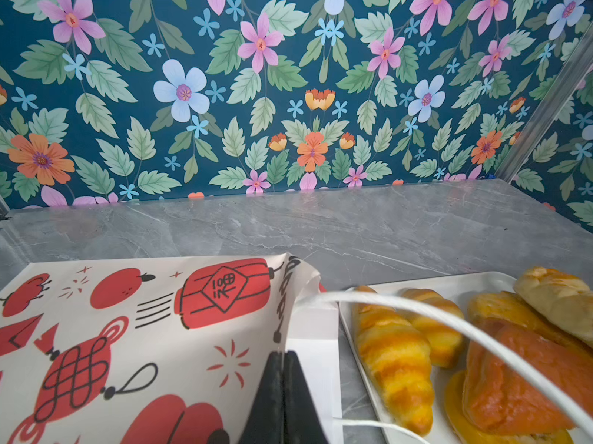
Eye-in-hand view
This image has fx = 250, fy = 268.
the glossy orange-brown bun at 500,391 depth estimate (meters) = 0.22
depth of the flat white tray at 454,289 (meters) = 0.38
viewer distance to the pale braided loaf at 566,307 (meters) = 0.28
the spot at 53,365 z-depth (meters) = 0.13
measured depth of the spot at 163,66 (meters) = 0.38
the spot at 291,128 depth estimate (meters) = 0.50
